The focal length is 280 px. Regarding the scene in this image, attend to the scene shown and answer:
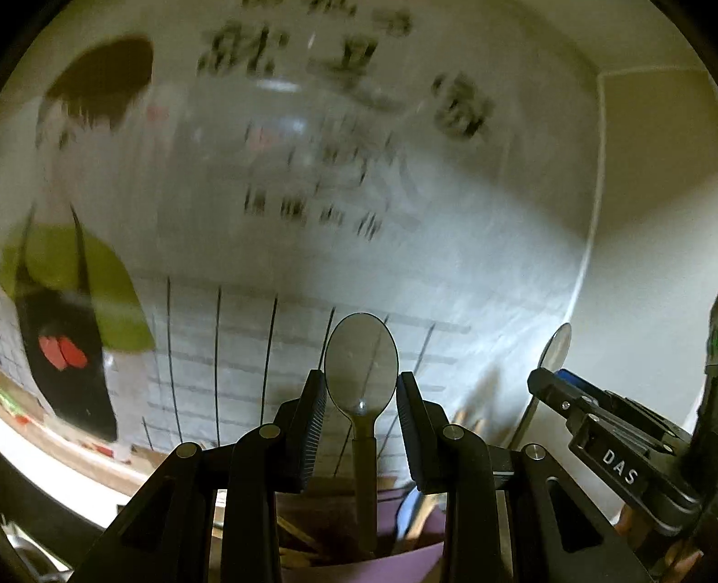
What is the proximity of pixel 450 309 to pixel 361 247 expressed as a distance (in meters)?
0.091

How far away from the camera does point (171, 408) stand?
19.3 centimetres

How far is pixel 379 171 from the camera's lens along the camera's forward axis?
0.177 m

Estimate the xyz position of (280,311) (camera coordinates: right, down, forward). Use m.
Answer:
(-0.055, 0.014, 0.191)

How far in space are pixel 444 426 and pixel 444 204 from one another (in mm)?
161

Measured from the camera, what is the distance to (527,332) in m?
0.252

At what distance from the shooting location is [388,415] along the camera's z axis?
0.794 ft

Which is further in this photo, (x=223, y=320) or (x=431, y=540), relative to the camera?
(x=431, y=540)

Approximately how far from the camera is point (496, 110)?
0.178 m

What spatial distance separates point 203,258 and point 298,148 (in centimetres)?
9.6

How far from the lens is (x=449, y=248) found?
8.07 inches

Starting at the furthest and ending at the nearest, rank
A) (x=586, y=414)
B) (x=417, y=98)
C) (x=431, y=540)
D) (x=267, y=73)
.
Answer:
1. (x=431, y=540)
2. (x=417, y=98)
3. (x=267, y=73)
4. (x=586, y=414)

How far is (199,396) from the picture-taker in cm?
19.6

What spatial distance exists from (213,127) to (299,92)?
6.1 centimetres

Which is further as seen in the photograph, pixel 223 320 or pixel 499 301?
pixel 499 301

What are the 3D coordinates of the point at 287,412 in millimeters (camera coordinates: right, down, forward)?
(-25, 42, 89)

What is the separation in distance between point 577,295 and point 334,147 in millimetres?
298

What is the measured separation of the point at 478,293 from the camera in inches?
8.79

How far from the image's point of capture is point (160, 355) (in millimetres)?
179

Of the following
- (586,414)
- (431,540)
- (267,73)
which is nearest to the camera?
(586,414)

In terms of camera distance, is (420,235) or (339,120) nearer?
(339,120)

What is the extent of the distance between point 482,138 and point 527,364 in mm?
239

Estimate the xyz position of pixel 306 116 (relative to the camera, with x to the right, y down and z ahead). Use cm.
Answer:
(-3.4, -11.5, 15.6)
